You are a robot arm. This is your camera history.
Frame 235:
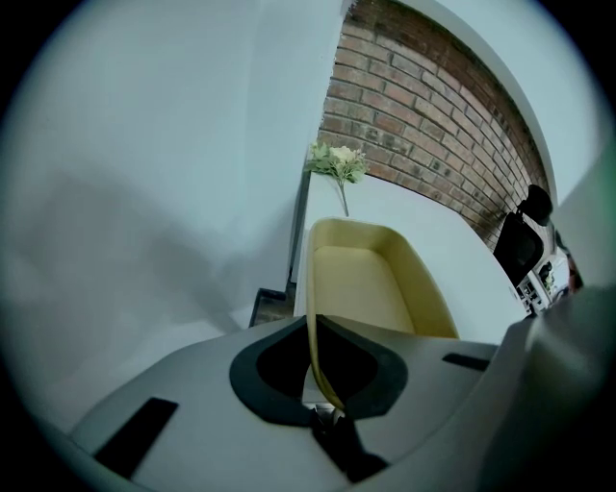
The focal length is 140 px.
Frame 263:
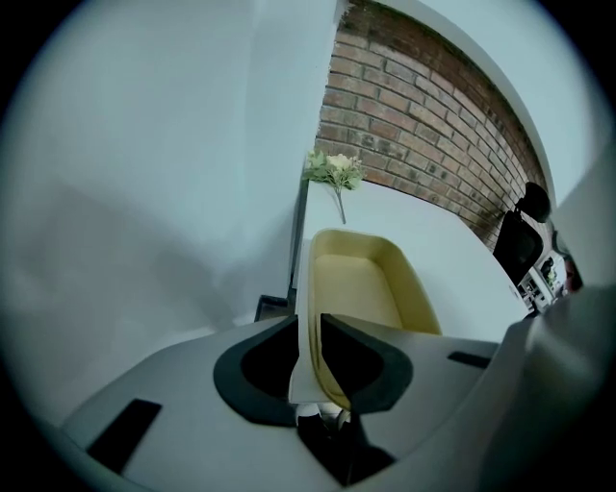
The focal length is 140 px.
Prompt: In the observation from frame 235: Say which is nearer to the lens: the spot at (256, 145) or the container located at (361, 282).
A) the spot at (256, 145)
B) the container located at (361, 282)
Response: B)

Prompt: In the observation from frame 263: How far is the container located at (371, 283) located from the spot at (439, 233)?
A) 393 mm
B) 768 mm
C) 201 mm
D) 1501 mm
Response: A)

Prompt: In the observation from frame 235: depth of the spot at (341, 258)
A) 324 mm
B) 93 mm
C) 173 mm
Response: C)

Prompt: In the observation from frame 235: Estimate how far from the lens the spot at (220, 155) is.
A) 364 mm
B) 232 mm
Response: B)

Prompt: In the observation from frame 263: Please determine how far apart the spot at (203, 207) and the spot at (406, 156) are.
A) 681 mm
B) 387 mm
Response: A)

